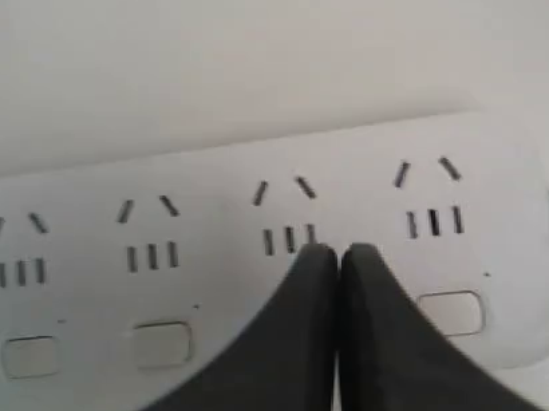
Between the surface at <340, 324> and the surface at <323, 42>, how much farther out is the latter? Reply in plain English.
Something like 0.105 m.

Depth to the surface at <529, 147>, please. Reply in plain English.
Roughly 0.175 m from the viewpoint.

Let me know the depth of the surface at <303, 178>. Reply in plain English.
About 0.191 m from the camera.

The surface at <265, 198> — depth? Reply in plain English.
The surface at <265, 198> sits about 0.194 m away.

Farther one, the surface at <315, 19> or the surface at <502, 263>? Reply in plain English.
the surface at <315, 19>

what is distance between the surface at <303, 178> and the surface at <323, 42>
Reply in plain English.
They're about 0.050 m apart.

